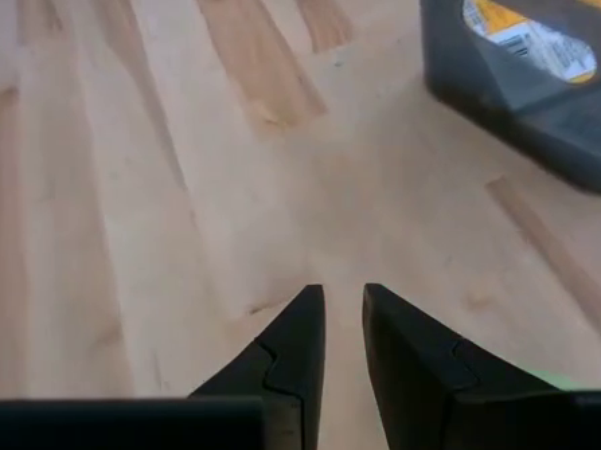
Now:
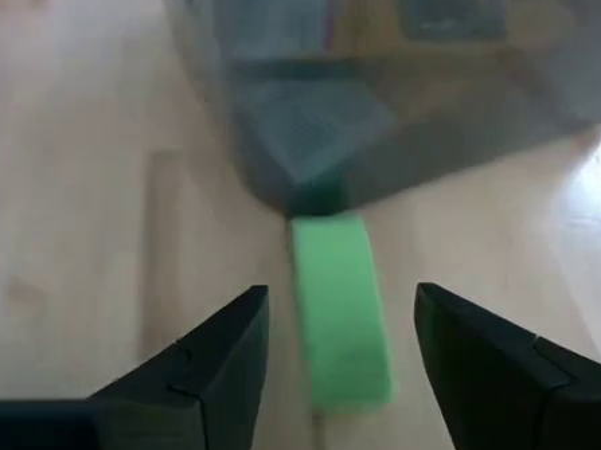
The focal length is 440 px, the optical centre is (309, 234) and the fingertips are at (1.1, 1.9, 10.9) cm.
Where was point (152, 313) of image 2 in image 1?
[577, 291]
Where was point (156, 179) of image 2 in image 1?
[503, 199]
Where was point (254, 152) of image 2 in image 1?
[580, 158]
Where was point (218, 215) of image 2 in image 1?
[566, 211]
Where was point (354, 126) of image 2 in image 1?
out of view
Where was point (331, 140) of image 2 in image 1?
out of view
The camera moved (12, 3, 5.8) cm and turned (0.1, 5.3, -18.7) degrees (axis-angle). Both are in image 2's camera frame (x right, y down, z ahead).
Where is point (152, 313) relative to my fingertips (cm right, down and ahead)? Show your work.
In image 1: (577, 291)
Lens distortion: small
With the camera's turn undone = (577, 291) rotated by (-0.1, -5.3, 18.7) degrees = (494, 362)
Disparity in x = 494 - 152 = 342 px
Pixels from centre = 494 - 309 = 185 px
Depth = (focal length × move right - pixels from centre × move ahead) / disparity = (440 × 12 - 185 × 5.8) / 342 = (5280 - 1073) / 342 = 4207 / 342 = 12.3 cm
Right of the camera = (x - centre x) × depth / focal length = (152 - 309) × 12.3 / 440 = -4.4 cm
Down from the camera = (y - centre y) × depth / focal length = (313 - 234) × 12.3 / 440 = 2.2 cm
From the fingertips = (right, down, depth) - fingertips = (-4.4, 2.2, 12.3) - (1.1, 1.9, 10.9) = (-5.5, 0.3, 1.4) cm
Would closing now pinch that exact spot? no
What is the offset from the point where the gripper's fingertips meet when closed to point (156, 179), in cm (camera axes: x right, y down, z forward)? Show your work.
In image 1: (503, 199)
Lens distortion: small
With the camera's turn undone = (503, 199) rotated by (-0.1, -5.3, 18.7) degrees = (458, 256)
Disparity in x = 458 - 156 = 302 px
Pixels from centre = 458 - 309 = 149 px
Depth = (focal length × move right - pixels from centre × move ahead) / disparity = (440 × 12 - 149 × 5.8) / 302 = (5280 - 864.2) / 302 = 4415.8 / 302 = 14.6 cm
Right of the camera = (x - centre x) × depth / focal length = (156 - 309) × 14.6 / 440 = -5.1 cm
Down from the camera = (y - centre y) × depth / focal length = (179 - 234) × 14.6 / 440 = -1.8 cm
From the fingertips = (right, down, depth) - fingertips = (-5.1, -1.8, 14.6) - (1.1, 1.9, 10.9) = (-6.2, -3.7, 3.7) cm
Would closing now pinch that exact spot? no
